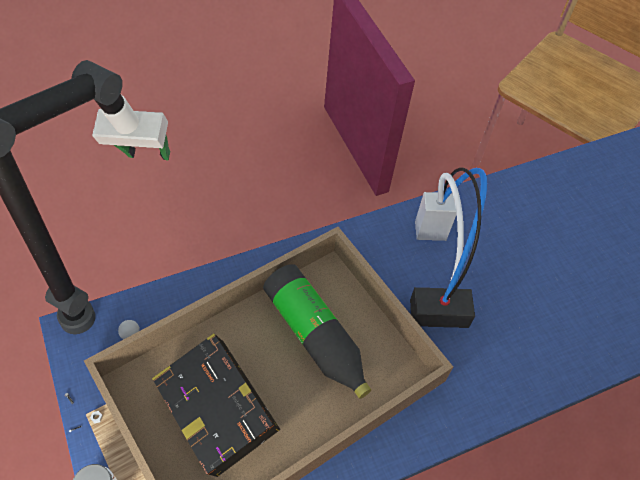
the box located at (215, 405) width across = 0.15 metres.
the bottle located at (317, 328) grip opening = 0.08 metres.
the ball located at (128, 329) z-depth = 1.38 metres.
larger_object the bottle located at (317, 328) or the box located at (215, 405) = The bottle.
